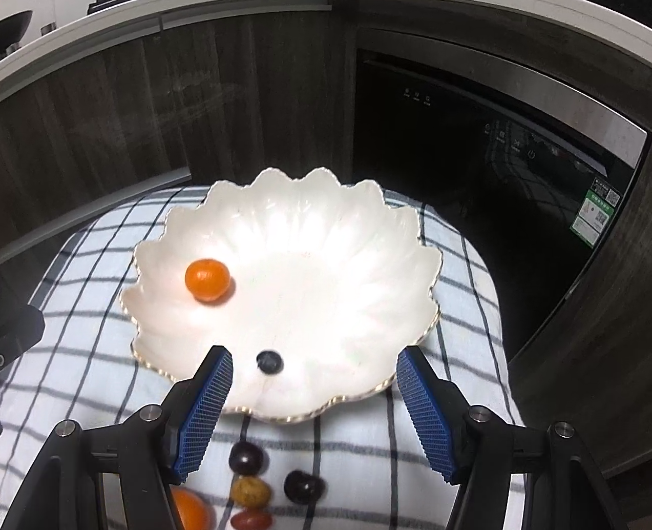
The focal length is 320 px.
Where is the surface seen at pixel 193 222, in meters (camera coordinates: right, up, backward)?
(-0.148, 0.048, -0.331)

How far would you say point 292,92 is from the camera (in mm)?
627

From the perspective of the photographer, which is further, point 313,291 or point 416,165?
point 416,165

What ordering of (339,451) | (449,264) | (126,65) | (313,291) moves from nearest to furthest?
(339,451) < (313,291) < (449,264) < (126,65)

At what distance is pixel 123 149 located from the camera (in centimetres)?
51.7

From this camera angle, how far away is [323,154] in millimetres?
784

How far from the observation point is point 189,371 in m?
0.225

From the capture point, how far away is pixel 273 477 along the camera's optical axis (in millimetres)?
196

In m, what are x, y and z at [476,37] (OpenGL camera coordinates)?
(0.224, 0.331, -0.334)

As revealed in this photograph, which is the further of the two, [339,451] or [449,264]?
[449,264]

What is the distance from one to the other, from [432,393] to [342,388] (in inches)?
5.87

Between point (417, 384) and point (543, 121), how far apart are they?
16.17 inches

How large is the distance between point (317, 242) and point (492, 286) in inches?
8.31

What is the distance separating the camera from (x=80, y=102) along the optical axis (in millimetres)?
402

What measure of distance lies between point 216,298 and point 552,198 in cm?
43.9

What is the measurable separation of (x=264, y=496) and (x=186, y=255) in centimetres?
25.2

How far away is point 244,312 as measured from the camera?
0.299 metres

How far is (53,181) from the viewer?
45.8cm

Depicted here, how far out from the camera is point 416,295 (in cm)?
26.1

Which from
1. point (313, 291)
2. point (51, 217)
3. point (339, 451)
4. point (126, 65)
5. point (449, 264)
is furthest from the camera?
point (51, 217)

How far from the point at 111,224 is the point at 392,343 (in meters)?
0.434

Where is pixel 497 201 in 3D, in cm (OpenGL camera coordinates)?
(27.4, 10.2, -44.5)

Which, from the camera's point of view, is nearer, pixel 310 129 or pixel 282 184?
pixel 282 184
